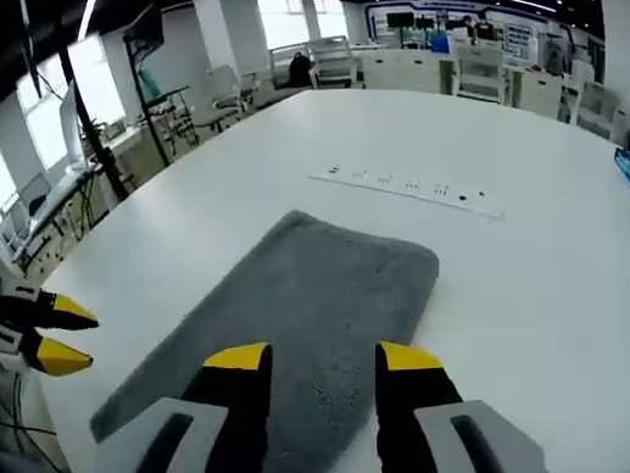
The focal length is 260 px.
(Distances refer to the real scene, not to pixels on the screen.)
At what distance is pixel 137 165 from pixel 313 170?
227.8 centimetres

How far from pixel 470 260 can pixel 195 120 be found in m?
3.26

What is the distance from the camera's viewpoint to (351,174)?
1.288 ft

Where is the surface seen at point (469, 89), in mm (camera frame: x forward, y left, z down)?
(1728, -1382, -1305)

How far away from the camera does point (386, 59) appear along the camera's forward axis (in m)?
2.04

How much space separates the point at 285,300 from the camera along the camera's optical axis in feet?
0.75

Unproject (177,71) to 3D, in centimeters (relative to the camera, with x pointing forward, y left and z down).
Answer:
(339.1, 243.1, -289.8)

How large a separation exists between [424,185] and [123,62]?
16.101ft

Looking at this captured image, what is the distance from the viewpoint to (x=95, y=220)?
5.382 ft

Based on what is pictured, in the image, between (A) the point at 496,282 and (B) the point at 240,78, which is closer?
(A) the point at 496,282

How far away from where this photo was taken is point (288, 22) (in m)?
4.24

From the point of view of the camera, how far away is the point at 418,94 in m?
0.71

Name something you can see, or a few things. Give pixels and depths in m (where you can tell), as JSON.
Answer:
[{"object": "towel", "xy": [302, 324], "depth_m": 0.206}, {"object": "tabletop", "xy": [546, 300]}, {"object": "white power strip", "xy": [406, 185], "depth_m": 0.346}]

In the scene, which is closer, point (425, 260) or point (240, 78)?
point (425, 260)

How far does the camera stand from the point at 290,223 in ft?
0.99

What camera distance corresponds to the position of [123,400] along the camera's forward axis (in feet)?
0.55

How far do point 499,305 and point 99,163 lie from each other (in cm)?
92.8

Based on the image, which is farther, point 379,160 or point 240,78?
point 240,78
